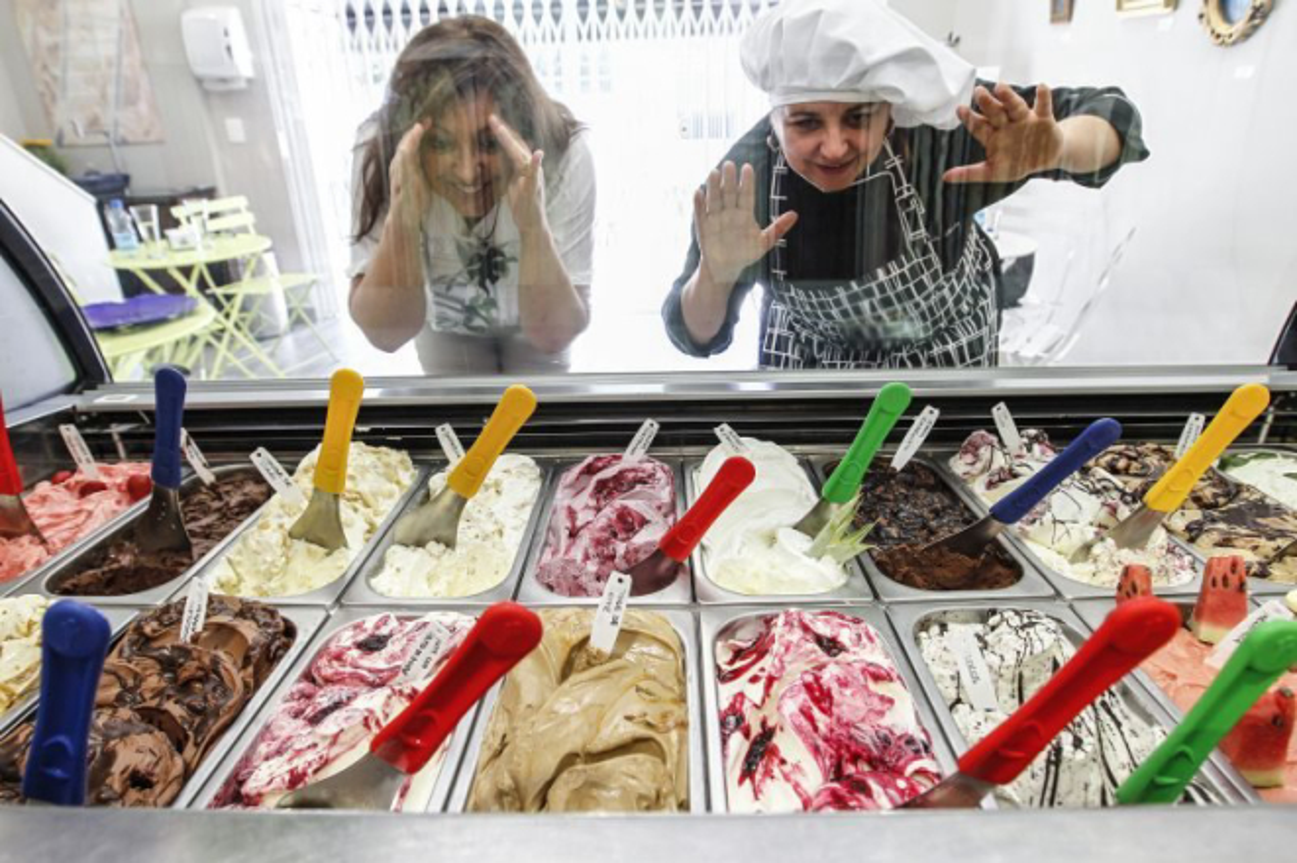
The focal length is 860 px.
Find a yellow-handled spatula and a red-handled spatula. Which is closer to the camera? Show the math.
Yellow-handled spatula: pixel (1186, 471), depth ≈ 74.8 cm
Red-handled spatula: pixel (1056, 703), depth ≈ 48.5 cm
Comparison: 48.5 < 74.8
Answer: red-handled spatula
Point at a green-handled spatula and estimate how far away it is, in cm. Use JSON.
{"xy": [856, 457], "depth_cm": 79.4}
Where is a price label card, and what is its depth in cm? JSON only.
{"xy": [972, 667], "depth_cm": 65.7}
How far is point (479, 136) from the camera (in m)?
0.958
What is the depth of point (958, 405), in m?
0.944
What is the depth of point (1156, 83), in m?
0.955
